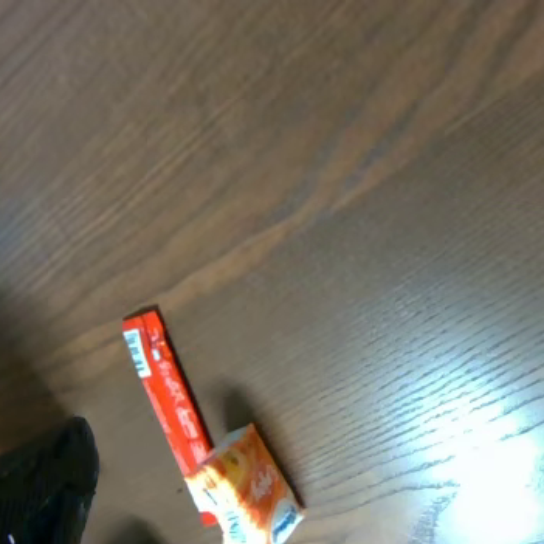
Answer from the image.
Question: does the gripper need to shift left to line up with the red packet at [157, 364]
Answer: yes

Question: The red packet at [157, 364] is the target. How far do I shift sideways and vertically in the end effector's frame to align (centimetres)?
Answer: 12.5cm to the left, then 12.3cm down

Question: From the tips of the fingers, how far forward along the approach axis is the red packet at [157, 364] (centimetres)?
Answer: 21.0cm

